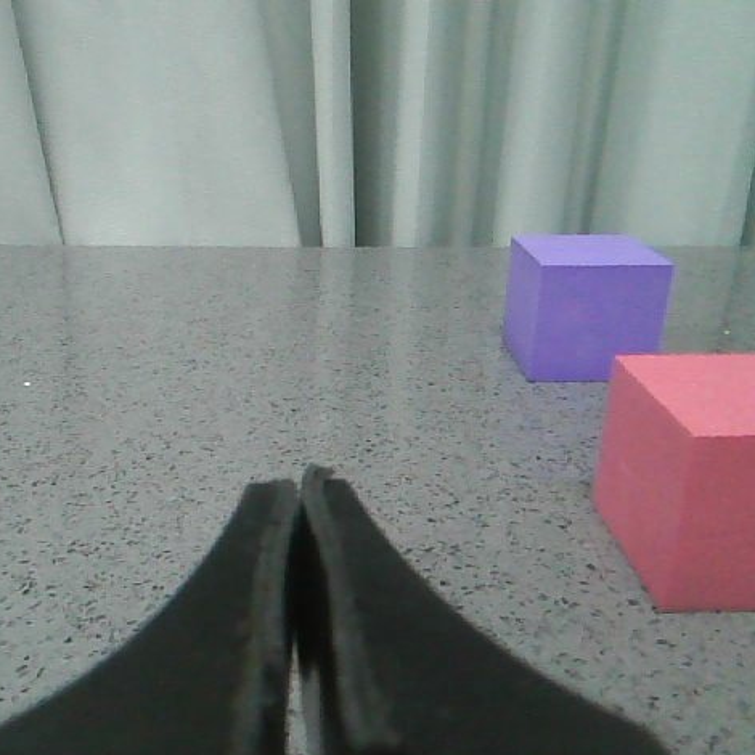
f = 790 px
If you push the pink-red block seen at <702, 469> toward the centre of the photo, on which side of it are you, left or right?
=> right
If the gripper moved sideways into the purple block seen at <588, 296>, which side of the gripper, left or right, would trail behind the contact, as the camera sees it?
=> left
